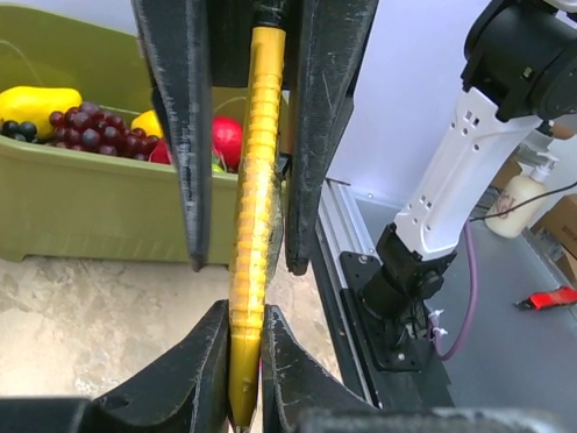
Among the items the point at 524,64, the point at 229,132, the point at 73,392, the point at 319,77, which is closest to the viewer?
the point at 319,77

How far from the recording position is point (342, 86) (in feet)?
0.403

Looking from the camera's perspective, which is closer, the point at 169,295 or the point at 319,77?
the point at 319,77

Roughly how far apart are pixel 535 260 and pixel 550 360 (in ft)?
1.000

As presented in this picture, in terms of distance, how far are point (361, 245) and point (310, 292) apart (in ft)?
0.534

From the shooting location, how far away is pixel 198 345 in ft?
0.330

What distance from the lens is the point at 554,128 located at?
955mm

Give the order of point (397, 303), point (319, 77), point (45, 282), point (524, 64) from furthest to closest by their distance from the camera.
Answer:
1. point (397, 303)
2. point (45, 282)
3. point (524, 64)
4. point (319, 77)

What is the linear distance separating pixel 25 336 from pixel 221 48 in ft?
1.234

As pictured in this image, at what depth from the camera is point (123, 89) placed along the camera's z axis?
2.053 ft

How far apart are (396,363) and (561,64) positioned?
15.05 inches

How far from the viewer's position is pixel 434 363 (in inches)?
23.97

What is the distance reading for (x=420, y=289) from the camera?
549 millimetres

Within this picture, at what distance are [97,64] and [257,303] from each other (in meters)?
0.576

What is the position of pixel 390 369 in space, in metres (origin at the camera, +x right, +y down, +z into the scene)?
(0.128, 0.193, 0.566)

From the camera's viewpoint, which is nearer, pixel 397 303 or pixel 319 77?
pixel 319 77

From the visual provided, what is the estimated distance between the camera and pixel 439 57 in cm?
73.4

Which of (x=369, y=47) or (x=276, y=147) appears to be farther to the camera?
(x=369, y=47)

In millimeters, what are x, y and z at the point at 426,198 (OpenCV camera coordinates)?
(148, -19, 494)

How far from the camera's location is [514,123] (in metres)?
0.399

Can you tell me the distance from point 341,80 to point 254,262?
53 millimetres

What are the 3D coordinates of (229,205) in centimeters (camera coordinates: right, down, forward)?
(-6.2, -1.1, 47.7)

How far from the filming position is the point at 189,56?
0.117 metres
